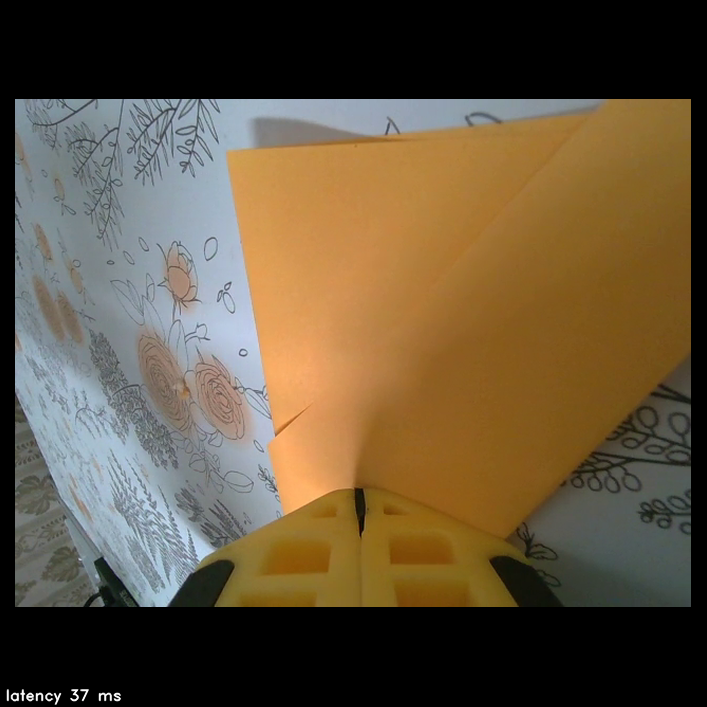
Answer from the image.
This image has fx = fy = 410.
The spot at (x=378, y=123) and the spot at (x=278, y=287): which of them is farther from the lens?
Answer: spot at (x=278, y=287)
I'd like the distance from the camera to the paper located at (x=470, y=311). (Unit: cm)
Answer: 6.0
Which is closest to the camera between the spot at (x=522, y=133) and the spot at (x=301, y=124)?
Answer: spot at (x=522, y=133)
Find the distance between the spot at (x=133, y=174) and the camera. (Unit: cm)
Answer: 11.8
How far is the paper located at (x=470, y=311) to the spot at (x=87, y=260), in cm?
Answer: 16.9
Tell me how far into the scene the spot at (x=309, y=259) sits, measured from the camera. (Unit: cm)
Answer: 7.8
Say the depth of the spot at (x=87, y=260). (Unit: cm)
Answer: 16.8
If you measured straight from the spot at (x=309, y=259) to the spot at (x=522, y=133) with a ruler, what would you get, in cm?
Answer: 4.2
